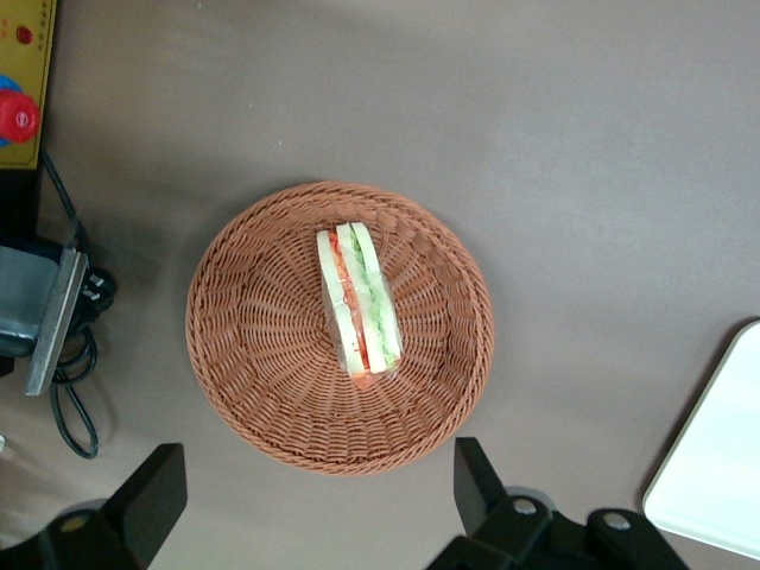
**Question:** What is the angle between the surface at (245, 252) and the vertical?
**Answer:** 29 degrees.

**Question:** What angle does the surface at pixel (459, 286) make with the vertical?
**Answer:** 27 degrees.

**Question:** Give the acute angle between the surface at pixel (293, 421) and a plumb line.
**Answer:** 33 degrees.

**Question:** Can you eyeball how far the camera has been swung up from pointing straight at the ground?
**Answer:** 14 degrees.

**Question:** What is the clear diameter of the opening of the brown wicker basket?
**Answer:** 11 inches.

